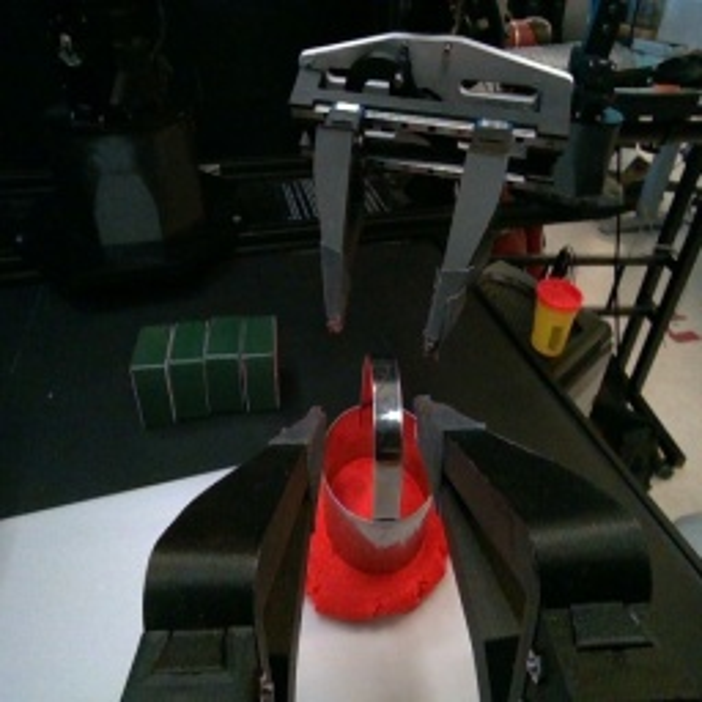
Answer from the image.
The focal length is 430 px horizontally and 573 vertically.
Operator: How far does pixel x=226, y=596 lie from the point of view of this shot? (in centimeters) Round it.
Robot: Pixel x=226, y=596 sits about 7 centimeters away.
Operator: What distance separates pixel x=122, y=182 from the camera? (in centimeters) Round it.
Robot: It's roughly 36 centimeters from the lens.
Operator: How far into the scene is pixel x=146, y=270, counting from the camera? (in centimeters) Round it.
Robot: It's about 37 centimeters away.
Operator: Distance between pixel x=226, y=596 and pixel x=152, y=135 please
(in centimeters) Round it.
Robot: They're about 36 centimeters apart.
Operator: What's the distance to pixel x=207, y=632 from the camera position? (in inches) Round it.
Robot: It's roughly 3 inches from the lens.
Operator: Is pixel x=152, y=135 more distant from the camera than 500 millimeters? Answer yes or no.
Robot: no
